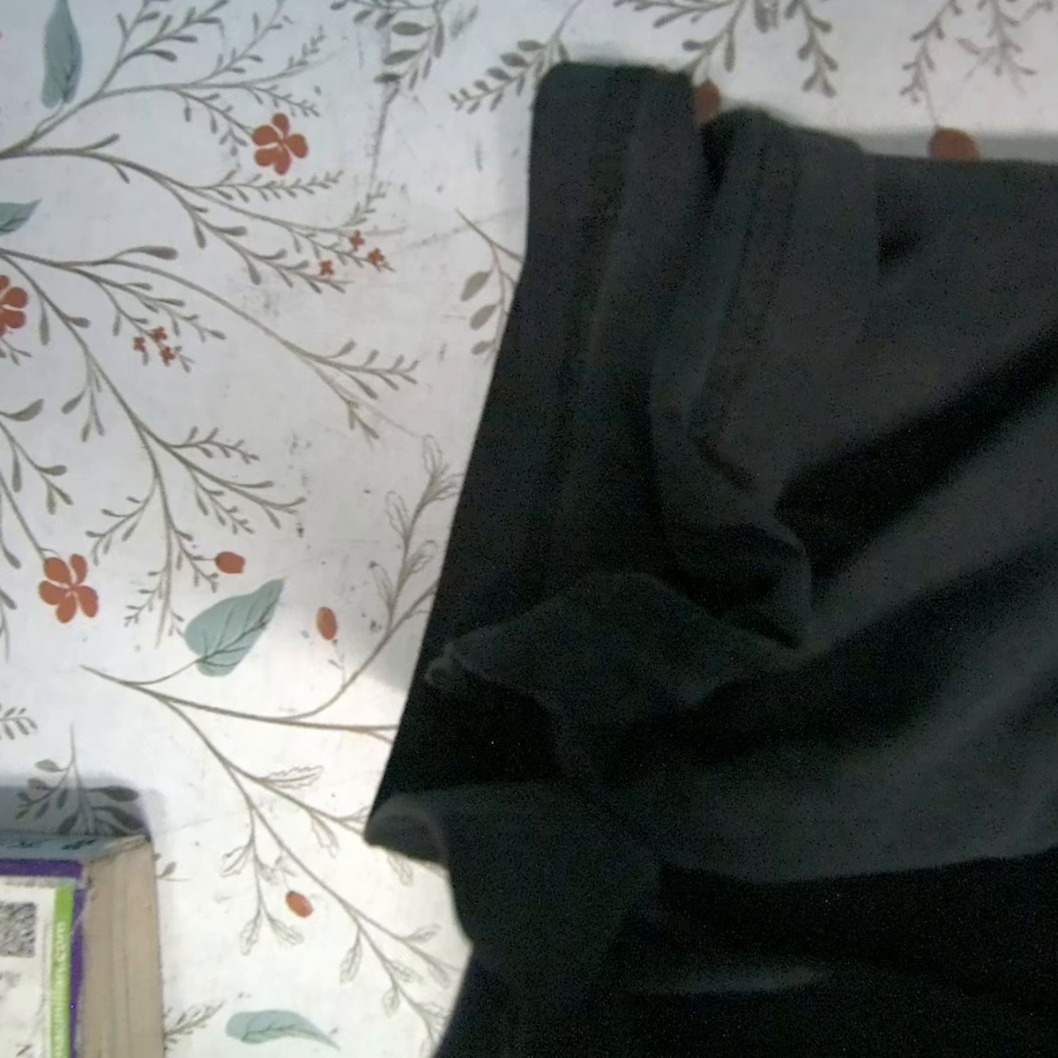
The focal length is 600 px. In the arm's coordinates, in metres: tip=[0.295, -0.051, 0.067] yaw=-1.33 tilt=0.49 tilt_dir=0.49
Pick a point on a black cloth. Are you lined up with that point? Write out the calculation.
Black cloth: at (936, 703)
Where the gripper would land: (557, 747)
Error right in the image ≈ 0.079 m
Error up in the image ≈ 0.018 m
Image right, in the arm's axes = (cos(yaw), sin(yaw)) = (cos(-1.33), sin(-1.33)) = (0.238, -0.971)
Image up, in the arm's axes = (-sin(yaw), cos(yaw)) = (0.971, 0.238)
Move = error right * image right + error up * image up = 0.079 * (0.238, -0.971) + 0.018 * (0.971, 0.238) = (0.036, -0.072) m
New position = tip + move = (0.295, -0.051) + (0.036, -0.072) = (0.331, -0.123) m
Length of the move = sqrt(0.036^2 + (-0.072)^2) = 0.080 m
Lined up (within 0.02 m)? 0.080 >= 0.02, so no
